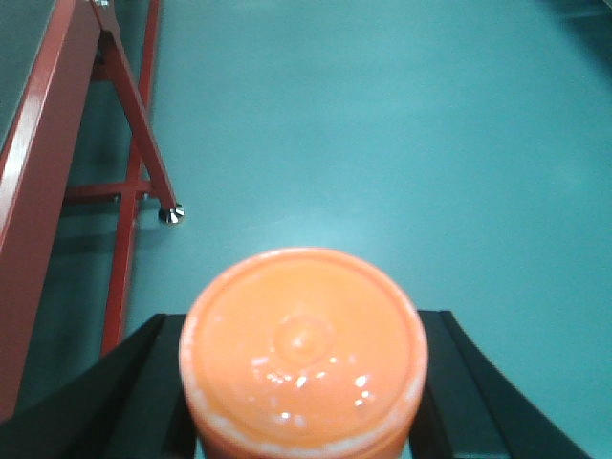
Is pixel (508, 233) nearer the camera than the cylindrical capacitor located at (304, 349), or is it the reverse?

the cylindrical capacitor located at (304, 349)

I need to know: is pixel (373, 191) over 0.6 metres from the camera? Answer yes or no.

yes

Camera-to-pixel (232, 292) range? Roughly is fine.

0.1 metres

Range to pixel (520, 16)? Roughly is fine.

2.0 metres

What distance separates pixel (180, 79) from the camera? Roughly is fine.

1.8 metres

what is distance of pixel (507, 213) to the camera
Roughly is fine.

1.4 metres

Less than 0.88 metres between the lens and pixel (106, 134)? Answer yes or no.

no

